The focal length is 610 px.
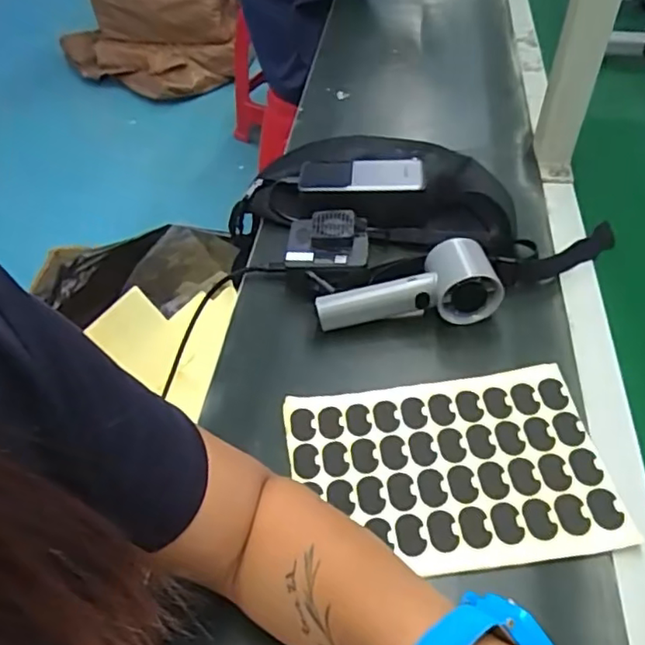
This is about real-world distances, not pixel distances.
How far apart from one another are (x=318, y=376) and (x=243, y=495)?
0.192 meters

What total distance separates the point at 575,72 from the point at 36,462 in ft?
2.111

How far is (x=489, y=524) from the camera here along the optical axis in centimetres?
41.4

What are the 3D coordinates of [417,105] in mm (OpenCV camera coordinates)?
(137, -314, 879)

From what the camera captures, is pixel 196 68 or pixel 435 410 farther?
pixel 196 68

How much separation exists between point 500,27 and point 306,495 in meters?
0.868

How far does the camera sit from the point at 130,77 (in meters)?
2.397

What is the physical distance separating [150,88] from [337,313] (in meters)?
2.196

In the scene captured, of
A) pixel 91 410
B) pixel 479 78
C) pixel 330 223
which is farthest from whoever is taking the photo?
pixel 479 78

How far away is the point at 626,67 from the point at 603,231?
0.442 m

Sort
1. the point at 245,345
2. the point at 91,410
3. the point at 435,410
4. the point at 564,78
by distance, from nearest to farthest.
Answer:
the point at 91,410 → the point at 435,410 → the point at 245,345 → the point at 564,78

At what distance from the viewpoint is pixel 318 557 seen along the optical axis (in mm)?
298

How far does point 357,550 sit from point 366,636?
46mm

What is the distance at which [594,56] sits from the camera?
614 millimetres

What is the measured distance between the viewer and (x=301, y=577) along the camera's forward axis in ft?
0.979

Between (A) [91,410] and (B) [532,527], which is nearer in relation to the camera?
(A) [91,410]

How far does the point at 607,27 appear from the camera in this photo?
0.598 metres

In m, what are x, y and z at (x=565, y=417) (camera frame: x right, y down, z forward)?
(0.185, 0.072, 0.462)

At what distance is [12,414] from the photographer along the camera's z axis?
0.208 metres

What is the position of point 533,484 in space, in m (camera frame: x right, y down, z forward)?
(0.150, 0.115, 0.430)

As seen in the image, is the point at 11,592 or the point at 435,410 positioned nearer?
the point at 11,592

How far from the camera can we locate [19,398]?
0.211 m

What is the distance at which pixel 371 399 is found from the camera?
491 mm
